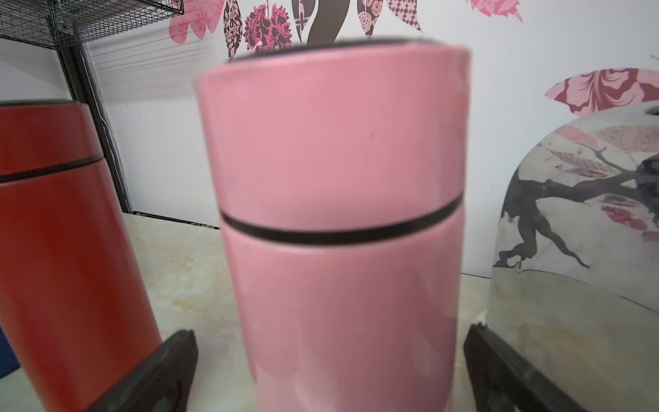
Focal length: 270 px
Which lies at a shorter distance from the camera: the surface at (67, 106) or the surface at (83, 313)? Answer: The surface at (67, 106).
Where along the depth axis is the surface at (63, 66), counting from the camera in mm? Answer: 570 millimetres.
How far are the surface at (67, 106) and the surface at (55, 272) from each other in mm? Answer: 83 millimetres.
